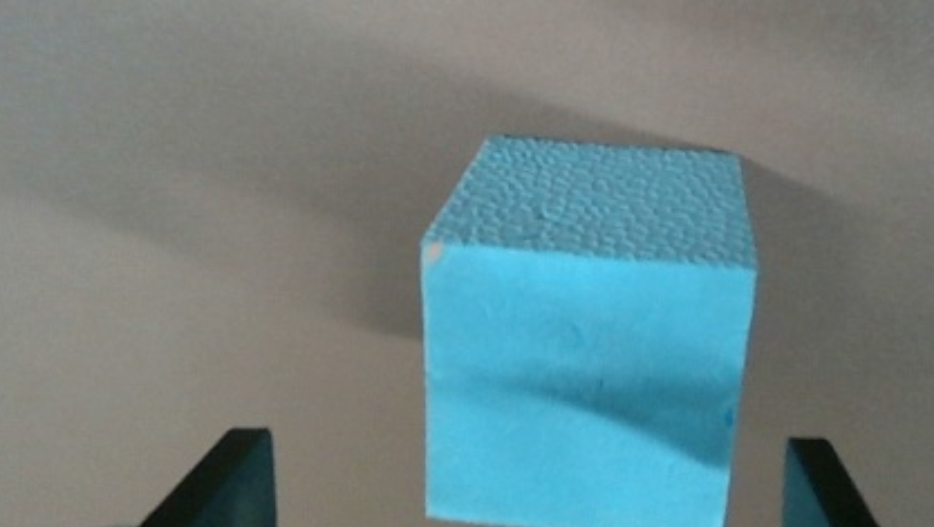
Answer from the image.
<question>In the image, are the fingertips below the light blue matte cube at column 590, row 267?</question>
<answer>Yes.</answer>
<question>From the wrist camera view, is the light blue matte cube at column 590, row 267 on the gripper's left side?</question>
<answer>No.</answer>
